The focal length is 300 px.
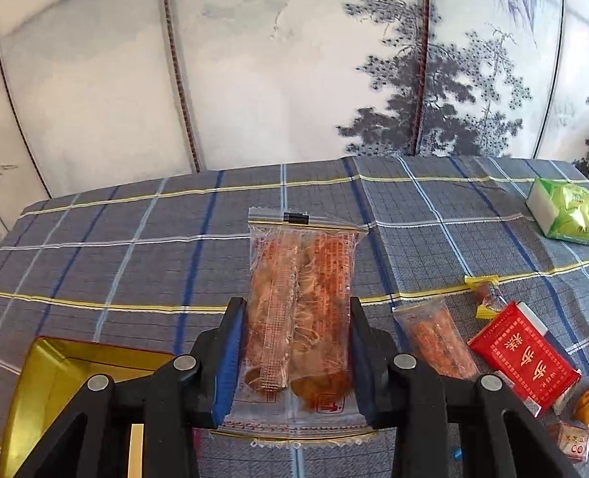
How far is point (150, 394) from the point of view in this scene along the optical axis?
0.204ft

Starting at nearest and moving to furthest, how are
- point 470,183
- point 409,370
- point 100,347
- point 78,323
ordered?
point 409,370 → point 100,347 → point 78,323 → point 470,183

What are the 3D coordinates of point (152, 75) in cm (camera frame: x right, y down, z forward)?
(-29.1, -33.0, 49.3)

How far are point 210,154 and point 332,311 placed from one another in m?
0.598

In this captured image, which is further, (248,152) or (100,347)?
(248,152)

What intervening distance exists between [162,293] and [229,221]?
0.134 metres

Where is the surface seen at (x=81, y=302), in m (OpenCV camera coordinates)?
(-0.263, 0.080, 0.295)

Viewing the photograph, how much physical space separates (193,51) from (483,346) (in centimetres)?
64.2

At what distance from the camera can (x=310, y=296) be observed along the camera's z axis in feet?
0.394

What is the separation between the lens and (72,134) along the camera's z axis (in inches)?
21.52

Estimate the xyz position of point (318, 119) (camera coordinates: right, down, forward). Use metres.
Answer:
(0.050, -0.250, 0.587)

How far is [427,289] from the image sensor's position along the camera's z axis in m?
0.290

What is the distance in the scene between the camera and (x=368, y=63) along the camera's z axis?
0.502 m

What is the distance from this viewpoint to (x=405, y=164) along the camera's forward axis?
478 millimetres

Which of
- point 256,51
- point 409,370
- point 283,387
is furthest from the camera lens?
point 256,51

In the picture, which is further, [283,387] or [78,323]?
[78,323]

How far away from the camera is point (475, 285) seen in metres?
0.268

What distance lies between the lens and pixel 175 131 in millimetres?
585

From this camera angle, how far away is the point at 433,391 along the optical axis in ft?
0.206

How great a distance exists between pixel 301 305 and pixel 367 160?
1.396 ft

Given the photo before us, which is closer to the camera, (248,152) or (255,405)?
(255,405)

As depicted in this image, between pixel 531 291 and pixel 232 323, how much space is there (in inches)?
13.41

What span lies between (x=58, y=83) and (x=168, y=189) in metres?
0.425
